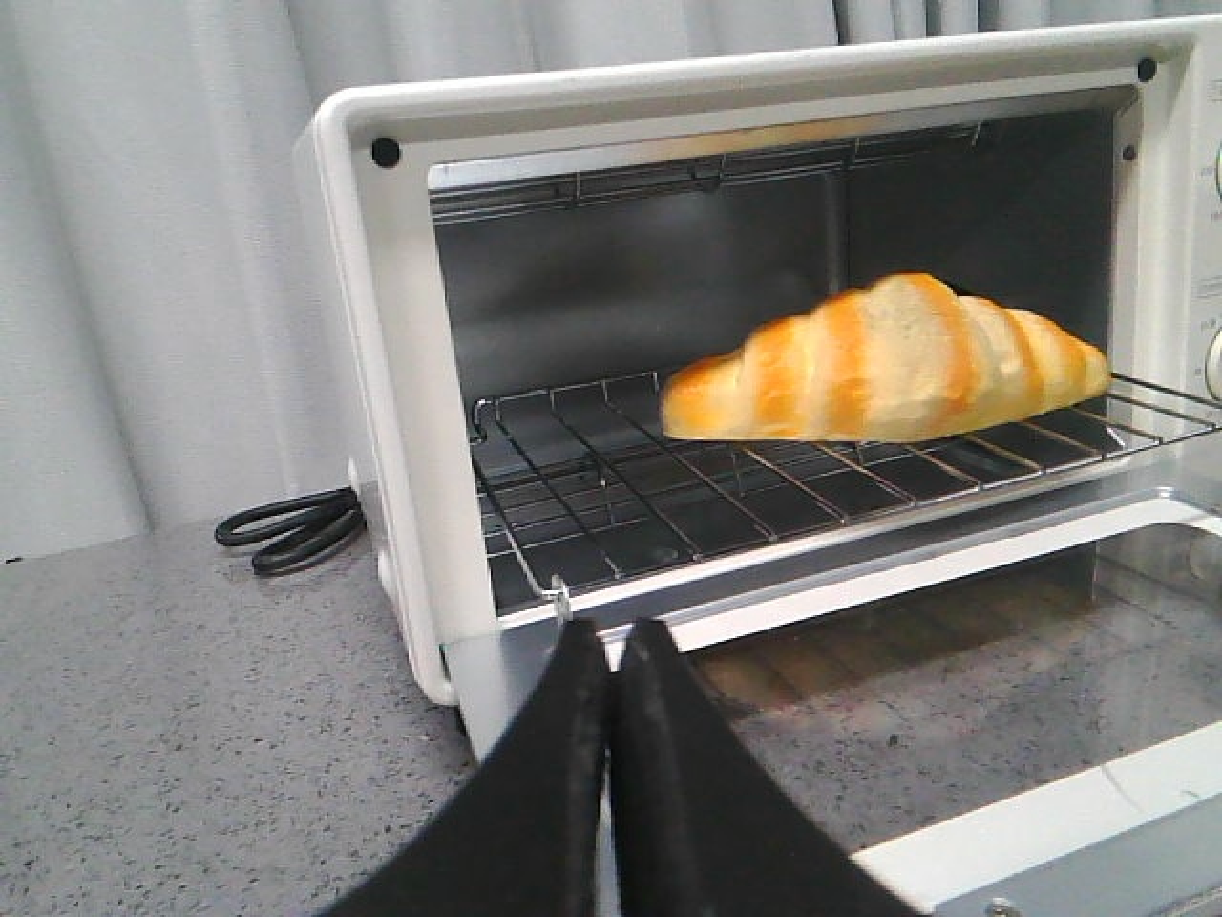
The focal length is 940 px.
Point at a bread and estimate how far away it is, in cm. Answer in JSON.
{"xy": [898, 362], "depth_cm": 30.6}
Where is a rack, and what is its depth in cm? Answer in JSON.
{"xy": [548, 453], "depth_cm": 52.6}
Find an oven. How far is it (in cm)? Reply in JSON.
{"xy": [957, 635], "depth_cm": 33.5}
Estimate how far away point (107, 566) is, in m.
0.514
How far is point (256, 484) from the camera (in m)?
0.582
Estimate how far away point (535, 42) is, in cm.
61.1
